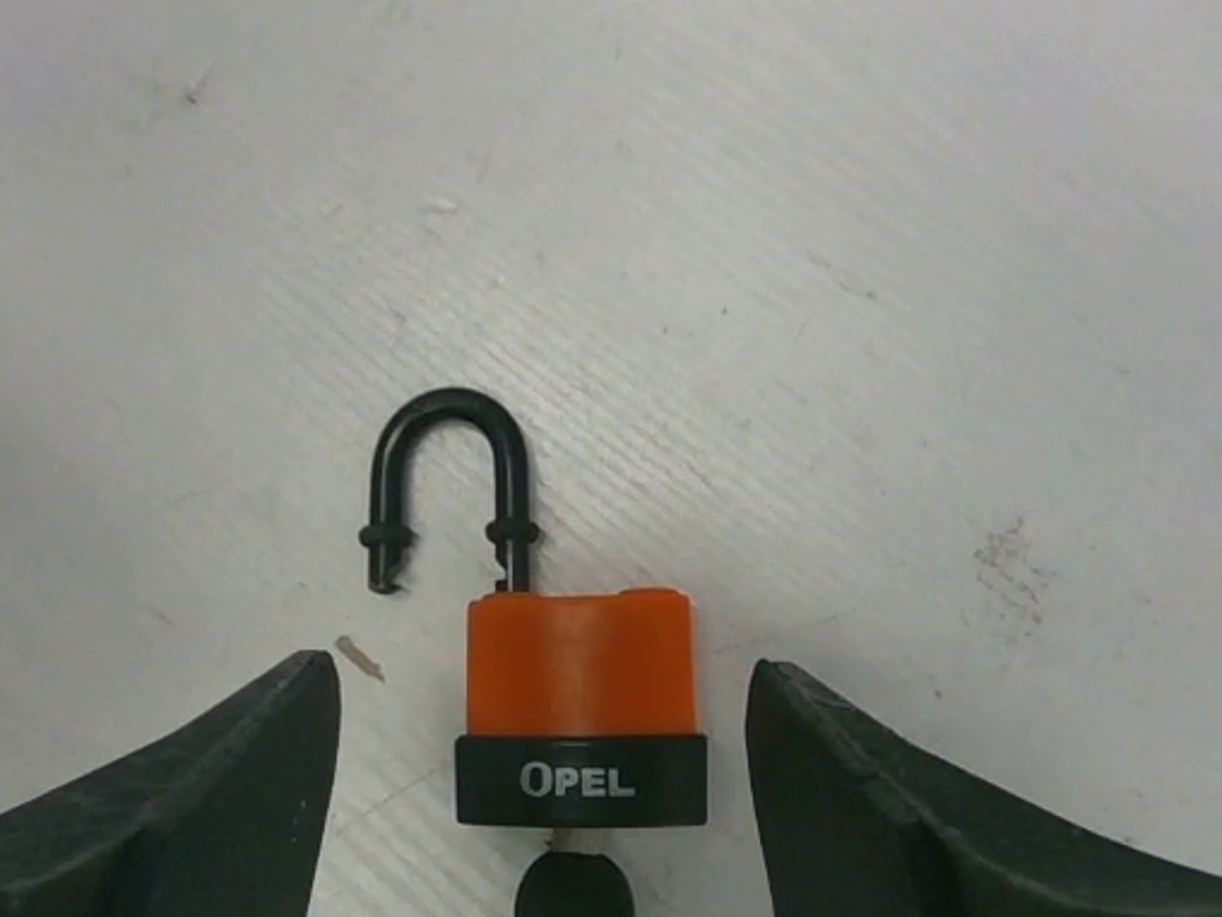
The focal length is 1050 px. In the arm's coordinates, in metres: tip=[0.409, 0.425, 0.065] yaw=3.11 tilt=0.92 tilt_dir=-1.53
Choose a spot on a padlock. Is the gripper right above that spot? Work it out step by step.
Padlock: at (585, 747)
Spot straight below the gripper: (562, 664)
Offset right in the picture ≈ 0.003 m
Offset up in the picture ≈ -0.014 m
Picture right, in the arm's axes = (cos(yaw), sin(yaw)) = (cos(3.11), sin(3.11)) = (-1.000, 0.032)
Picture up, in the arm's axes = (-sin(yaw), cos(yaw)) = (-0.032, -1.000)
Move = offset right × picture right + offset up × picture up = 0.003 × (-1.000, 0.032) + (-0.014) × (-0.032, -1.000) = (-0.003, 0.014) m
Target = tip + move = (0.409, 0.425) + (-0.003, 0.014) = (0.406, 0.439) m
Length of the move = √((-0.003)² + 0.014²) = 0.014 m
Lined up (within 0.02 m)? 0.014 < 0.02, so yes
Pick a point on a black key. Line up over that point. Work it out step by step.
Black key: at (571, 913)
Spot straight below the gripper: (562, 664)
Offset right in the picture ≈ 0.000 m
Offset up in the picture ≈ -0.046 m
Picture right, in the arm's axes = (cos(yaw), sin(yaw)) = (cos(3.11), sin(3.11)) = (-1.000, 0.032)
Picture up, in the arm's axes = (-sin(yaw), cos(yaw)) = (-0.032, -1.000)
Move = offset right × picture right + offset up × picture up = 0.000 × (-1.000, 0.032) + (-0.046) × (-0.032, -1.000) = (0.001, 0.046) m
Target = tip + move = (0.409, 0.425) + (0.001, 0.046) = (0.410, 0.471) m
Length of the move = √(0.001² + 0.046²) = 0.046 m
Already lined up (within 0.02 m)? 0.046 ≥ 0.02, so no
